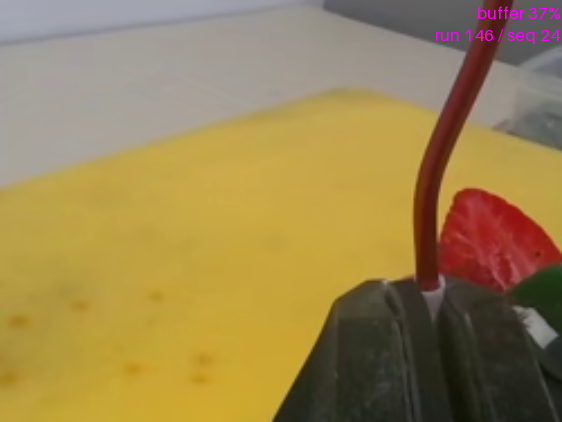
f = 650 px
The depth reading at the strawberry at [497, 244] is 13.4 cm.
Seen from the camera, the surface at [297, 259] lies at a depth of 28.9 cm.
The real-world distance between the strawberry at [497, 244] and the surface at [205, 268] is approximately 16.6 cm.
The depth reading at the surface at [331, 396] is 6.3 cm.
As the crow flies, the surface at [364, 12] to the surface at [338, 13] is 4.4 cm.
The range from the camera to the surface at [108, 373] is 22.0 cm.
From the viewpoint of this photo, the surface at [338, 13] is 91.3 cm away.
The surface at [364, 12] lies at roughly 88.4 cm from the camera.
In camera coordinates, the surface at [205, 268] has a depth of 28.0 cm.
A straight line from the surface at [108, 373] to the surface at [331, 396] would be 17.2 cm long.
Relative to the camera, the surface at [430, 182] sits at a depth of 8.6 cm.
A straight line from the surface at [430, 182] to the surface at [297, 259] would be 20.4 cm long.
